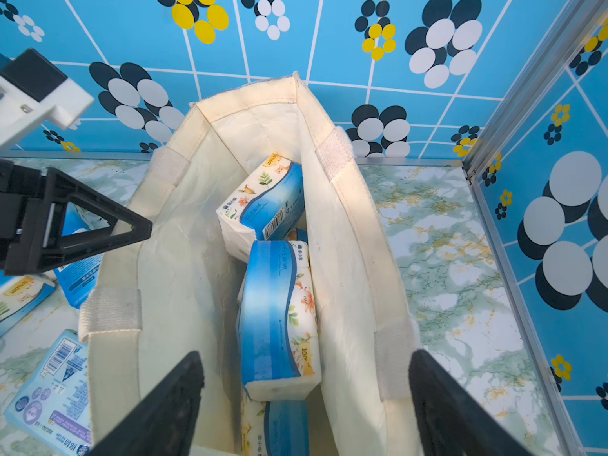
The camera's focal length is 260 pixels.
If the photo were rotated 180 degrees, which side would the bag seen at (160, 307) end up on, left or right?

Right.

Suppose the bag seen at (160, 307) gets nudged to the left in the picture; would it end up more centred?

No.

